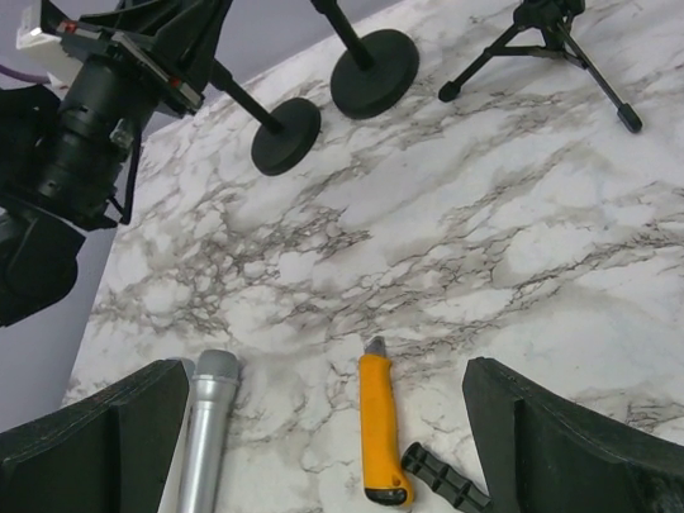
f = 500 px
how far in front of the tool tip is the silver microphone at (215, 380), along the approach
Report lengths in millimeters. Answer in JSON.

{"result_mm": 188}

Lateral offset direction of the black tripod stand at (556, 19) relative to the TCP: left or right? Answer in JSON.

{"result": "right"}

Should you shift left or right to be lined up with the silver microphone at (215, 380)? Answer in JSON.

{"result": "left"}

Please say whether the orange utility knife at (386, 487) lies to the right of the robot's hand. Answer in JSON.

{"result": true}

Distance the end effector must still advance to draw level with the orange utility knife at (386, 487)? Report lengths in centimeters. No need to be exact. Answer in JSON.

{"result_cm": 5}

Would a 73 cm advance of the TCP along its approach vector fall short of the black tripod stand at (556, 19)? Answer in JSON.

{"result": false}

